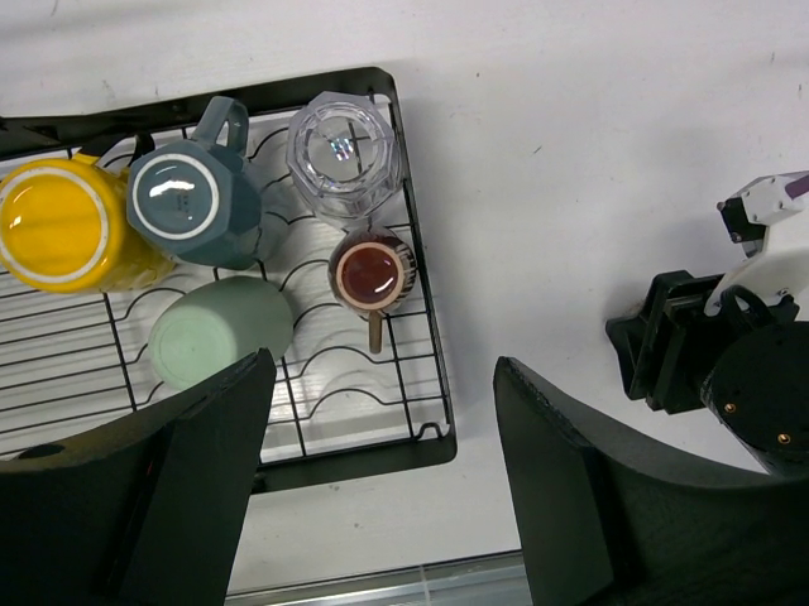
Sliding the pale green tumbler straight sideways in the image until it meets the glossy yellow mug, which direction would it travel: right or left? Left.
Suppose wrapping paper unrolled sideways across the frame reached the pale green tumbler first and the glossy yellow mug second. Which edge, left or right, did it start at? Right.
